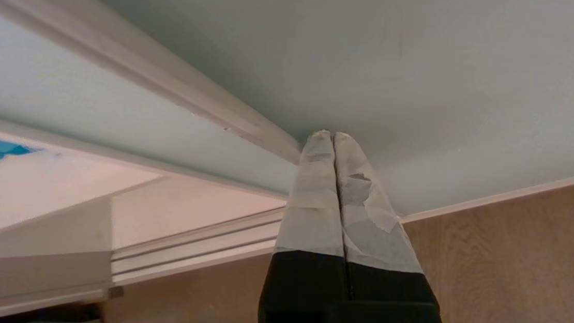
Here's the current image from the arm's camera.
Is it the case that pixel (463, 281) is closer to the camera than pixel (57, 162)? nope
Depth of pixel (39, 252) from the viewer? Looks like 85.3 centimetres.
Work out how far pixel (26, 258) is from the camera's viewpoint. Estimated at 83.3 centimetres.
